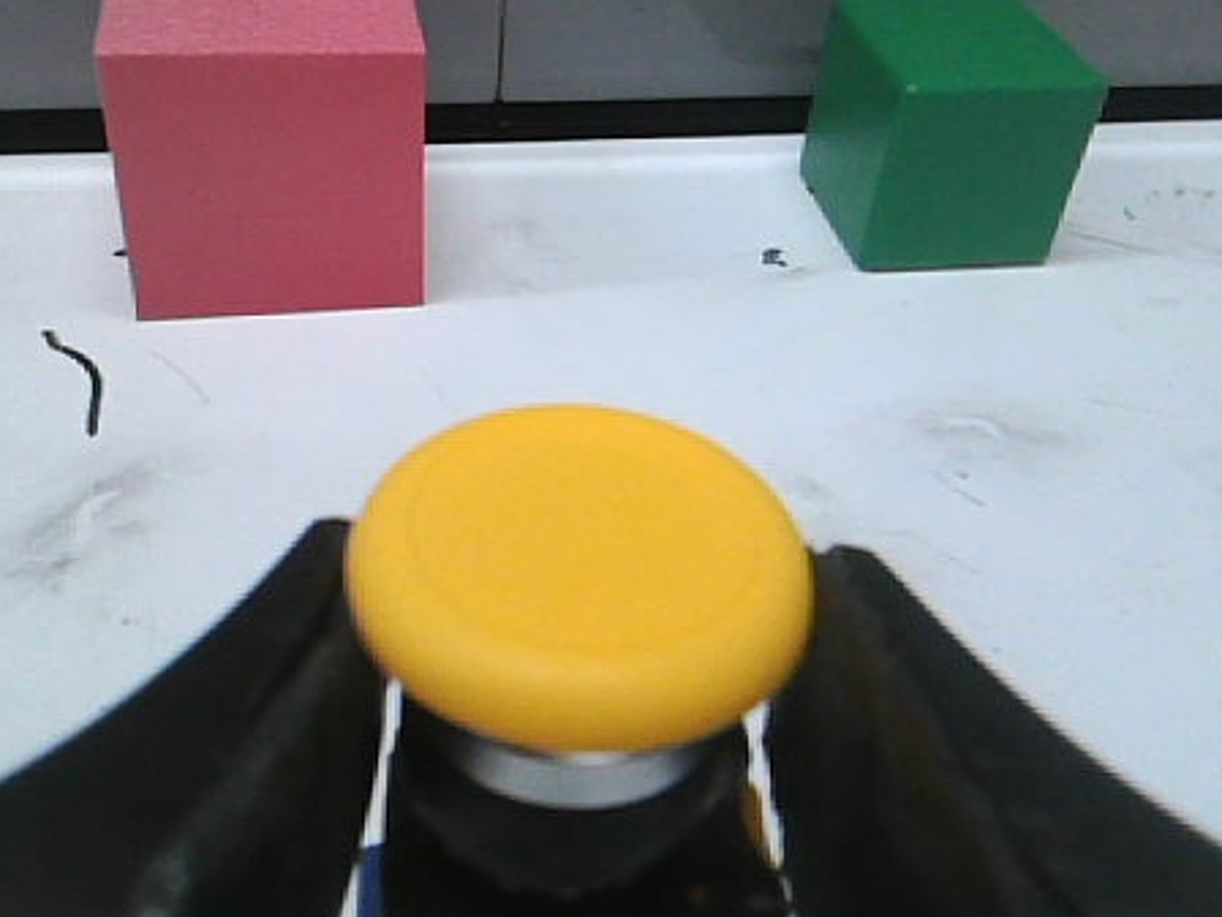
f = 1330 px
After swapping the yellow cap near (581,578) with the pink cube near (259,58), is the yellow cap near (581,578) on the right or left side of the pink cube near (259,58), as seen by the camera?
left
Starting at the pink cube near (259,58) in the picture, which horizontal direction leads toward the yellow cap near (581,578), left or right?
right
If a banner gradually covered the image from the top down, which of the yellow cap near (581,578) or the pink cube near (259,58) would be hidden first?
the pink cube
